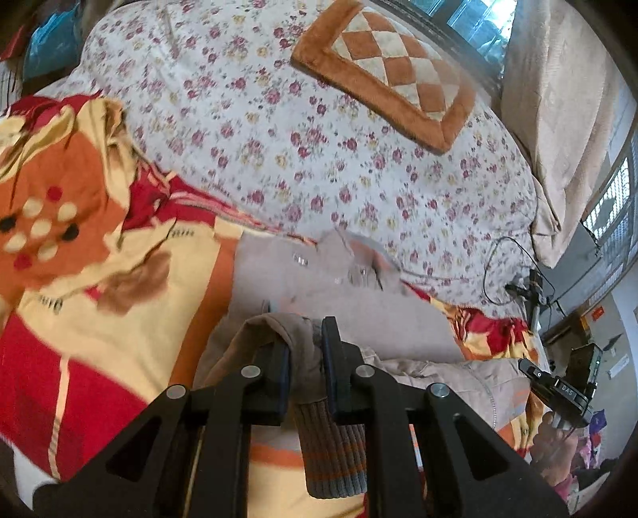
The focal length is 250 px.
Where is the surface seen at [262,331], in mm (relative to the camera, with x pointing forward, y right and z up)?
(111, -22, -33)

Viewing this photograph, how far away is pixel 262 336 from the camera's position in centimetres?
11.1

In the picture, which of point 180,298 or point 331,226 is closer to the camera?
point 180,298

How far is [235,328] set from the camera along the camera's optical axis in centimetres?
24.6

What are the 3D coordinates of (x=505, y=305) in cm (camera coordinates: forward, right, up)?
(64.8, 69.0, -15.1)

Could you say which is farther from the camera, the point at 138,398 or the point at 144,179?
the point at 144,179

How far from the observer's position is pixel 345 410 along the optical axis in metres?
0.064

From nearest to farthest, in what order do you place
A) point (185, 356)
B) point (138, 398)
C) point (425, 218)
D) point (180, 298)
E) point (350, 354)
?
point (350, 354) < point (138, 398) < point (185, 356) < point (180, 298) < point (425, 218)

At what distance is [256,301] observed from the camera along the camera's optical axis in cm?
29.0

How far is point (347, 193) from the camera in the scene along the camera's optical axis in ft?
1.520

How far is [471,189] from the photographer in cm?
51.6

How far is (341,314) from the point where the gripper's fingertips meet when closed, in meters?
0.233

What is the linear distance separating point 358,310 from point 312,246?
0.497 feet

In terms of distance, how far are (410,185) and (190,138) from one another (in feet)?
1.546

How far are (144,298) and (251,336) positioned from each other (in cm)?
20.0

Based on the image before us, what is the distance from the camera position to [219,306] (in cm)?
29.1

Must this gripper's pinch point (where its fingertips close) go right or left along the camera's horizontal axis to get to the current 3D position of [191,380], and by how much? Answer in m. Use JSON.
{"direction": "left", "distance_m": 0.120}

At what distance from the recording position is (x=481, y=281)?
615 millimetres

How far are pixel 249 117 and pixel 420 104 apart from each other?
1.136ft

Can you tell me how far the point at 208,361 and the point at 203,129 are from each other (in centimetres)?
38.7

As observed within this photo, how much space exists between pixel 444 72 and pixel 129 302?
0.699 meters

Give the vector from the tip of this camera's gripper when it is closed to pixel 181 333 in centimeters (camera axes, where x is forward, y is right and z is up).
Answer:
(10.7, -14.2, -4.5)

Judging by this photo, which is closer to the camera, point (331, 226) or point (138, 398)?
point (138, 398)

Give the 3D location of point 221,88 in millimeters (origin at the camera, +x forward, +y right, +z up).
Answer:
(365, -169, 335)

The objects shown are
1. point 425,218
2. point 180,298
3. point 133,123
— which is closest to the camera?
point 180,298

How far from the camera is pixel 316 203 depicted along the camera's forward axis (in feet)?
1.494

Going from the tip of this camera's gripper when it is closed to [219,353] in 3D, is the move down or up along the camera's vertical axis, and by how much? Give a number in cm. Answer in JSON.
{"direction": "down", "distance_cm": 5.5}
